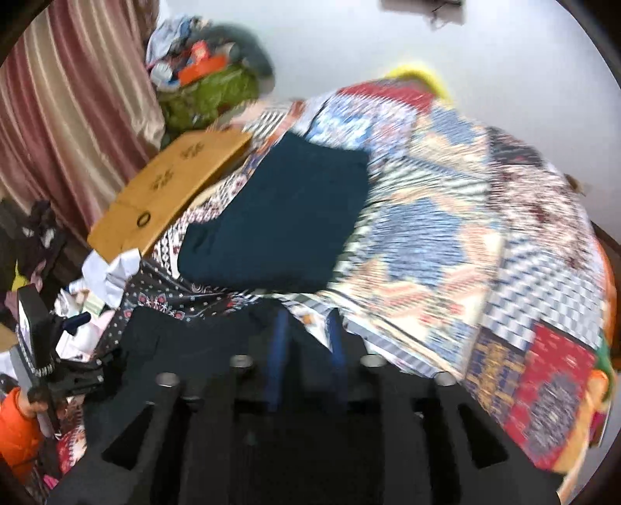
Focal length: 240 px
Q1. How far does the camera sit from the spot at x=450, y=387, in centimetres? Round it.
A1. Roughly 6 centimetres.

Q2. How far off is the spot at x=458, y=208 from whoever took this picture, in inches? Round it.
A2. 10 inches from the camera.

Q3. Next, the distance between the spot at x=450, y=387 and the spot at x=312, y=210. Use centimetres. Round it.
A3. Estimated: 30 centimetres.

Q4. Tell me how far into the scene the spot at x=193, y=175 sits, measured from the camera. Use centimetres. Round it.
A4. The depth is 54 centimetres.

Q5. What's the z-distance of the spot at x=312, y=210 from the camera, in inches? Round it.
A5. Around 13 inches.

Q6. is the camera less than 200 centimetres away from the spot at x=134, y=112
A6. yes

